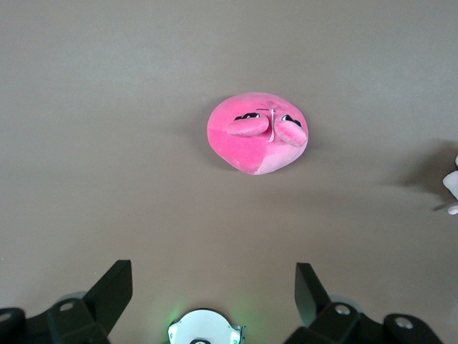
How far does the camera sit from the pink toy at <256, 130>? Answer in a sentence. It's 397 mm away.
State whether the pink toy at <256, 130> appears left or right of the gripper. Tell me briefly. Right.
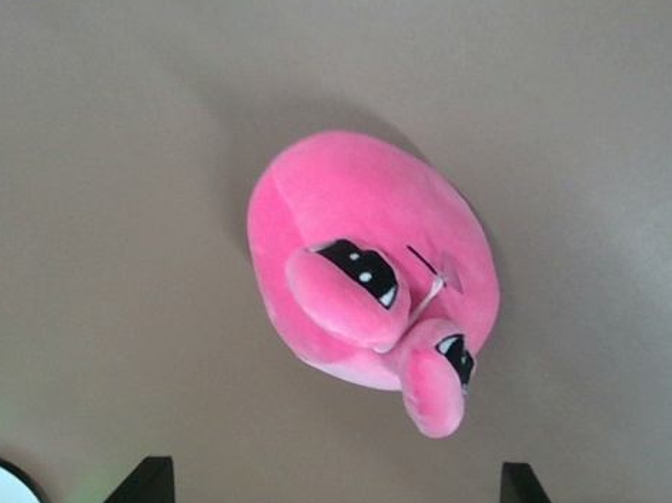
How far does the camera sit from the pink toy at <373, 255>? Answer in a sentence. It's 275 mm away.
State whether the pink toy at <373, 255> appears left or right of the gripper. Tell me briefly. Right.
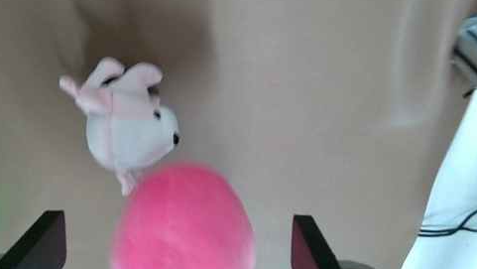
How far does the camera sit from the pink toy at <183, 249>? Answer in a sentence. It's 325 mm away.
